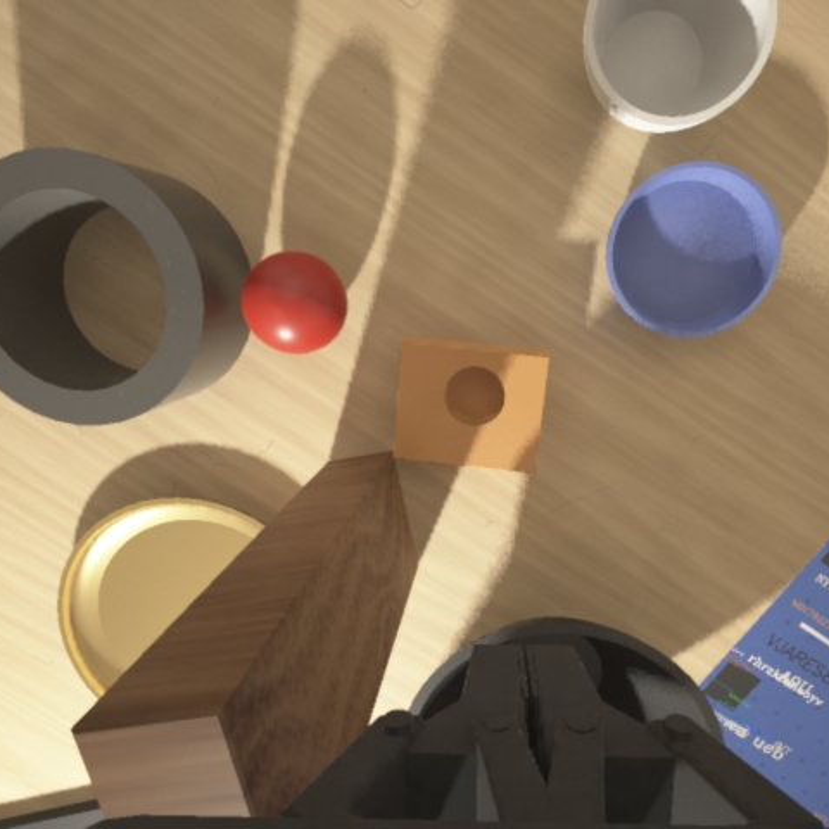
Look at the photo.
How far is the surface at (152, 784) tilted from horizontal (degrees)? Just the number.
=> 0
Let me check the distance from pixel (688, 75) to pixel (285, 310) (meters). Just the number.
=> 0.19
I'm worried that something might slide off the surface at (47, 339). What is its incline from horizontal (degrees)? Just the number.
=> 90
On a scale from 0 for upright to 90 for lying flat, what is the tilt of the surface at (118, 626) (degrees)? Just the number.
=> 90
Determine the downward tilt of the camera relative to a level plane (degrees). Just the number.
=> 74
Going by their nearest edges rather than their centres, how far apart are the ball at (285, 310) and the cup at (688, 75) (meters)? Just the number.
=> 0.12
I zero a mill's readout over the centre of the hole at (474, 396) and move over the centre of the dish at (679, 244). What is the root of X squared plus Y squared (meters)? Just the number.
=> 0.11
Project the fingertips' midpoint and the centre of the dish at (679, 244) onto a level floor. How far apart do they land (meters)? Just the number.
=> 0.11
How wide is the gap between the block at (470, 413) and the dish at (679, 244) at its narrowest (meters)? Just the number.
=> 0.04
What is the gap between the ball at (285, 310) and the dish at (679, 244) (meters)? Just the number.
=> 0.11
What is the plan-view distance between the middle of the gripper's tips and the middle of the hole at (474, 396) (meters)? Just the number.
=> 0.04
